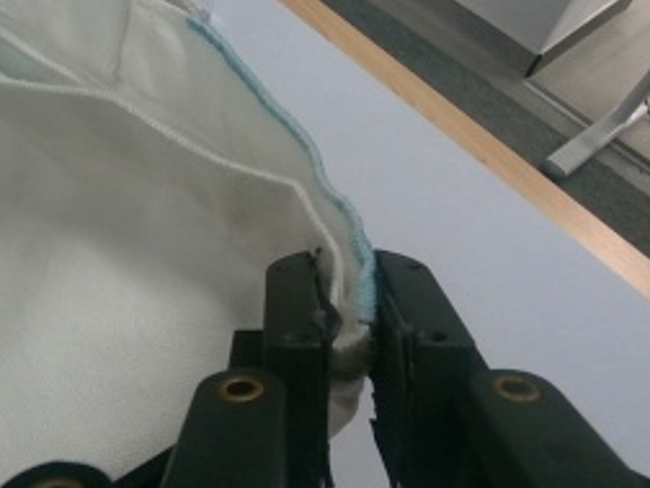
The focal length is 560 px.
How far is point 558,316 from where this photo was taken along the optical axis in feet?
1.138

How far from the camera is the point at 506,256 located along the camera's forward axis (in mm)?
366

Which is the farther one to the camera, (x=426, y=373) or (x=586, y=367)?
(x=586, y=367)

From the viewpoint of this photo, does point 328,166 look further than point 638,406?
Yes

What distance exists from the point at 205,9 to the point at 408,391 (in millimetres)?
438

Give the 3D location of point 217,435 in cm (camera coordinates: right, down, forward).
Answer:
(-1.2, 2.1, 6.1)

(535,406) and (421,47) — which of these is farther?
(421,47)

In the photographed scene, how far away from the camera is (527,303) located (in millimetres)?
347

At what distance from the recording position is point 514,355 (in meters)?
0.321

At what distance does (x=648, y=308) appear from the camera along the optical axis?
368 millimetres

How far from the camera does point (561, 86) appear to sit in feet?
5.742

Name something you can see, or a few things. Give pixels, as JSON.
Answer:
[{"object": "teal-edged fabric", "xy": [344, 298]}]

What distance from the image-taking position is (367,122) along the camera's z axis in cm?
41.3

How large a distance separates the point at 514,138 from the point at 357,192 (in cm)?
129.6

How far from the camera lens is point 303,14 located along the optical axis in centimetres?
50.9

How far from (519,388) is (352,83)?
390mm

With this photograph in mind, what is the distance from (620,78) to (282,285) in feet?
6.748

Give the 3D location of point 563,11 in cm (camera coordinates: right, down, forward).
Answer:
(64.5, -62.8, 157.7)
